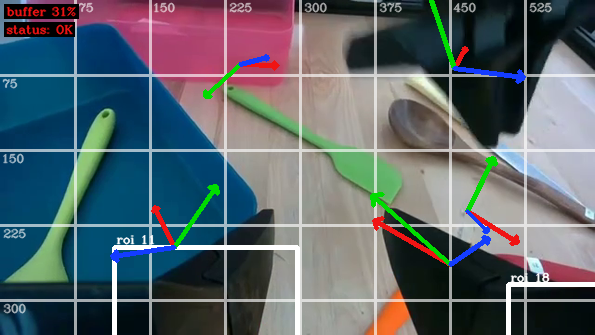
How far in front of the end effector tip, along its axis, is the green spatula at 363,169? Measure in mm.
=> 156
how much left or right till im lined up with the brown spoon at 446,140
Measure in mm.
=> 137 to the right
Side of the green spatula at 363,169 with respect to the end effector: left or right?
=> right
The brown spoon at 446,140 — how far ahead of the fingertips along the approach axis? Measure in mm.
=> 196
